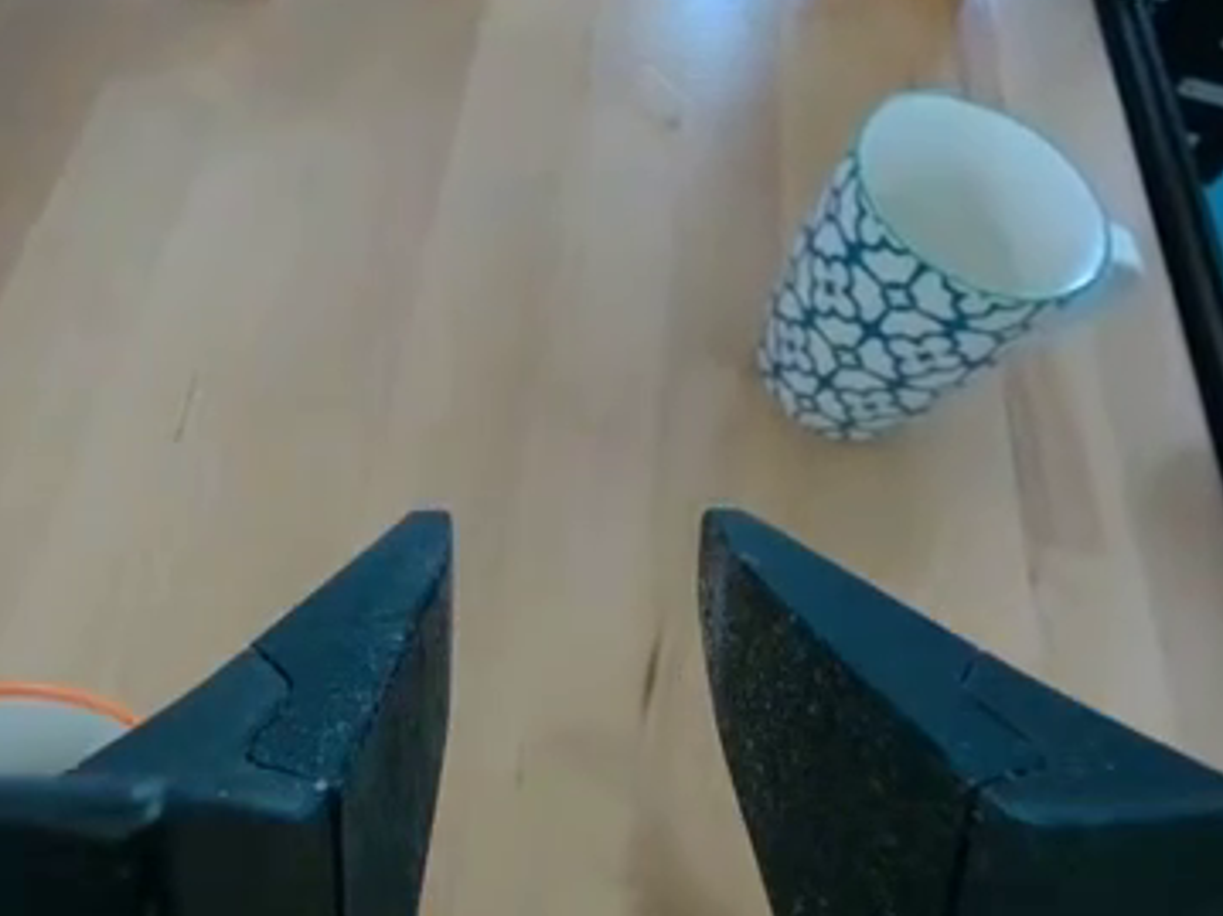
Question: Is the blue-patterned cream mug near [948, 165] too wide to fit in the gripper, which opens to 22 centimeters?
[a] Yes
[b] No
Answer: [b] No

Question: Must the blue-patterned cream mug near [948, 165] go left or right to be in the horizontal centre of the picture?
[a] right
[b] left
Answer: [b] left

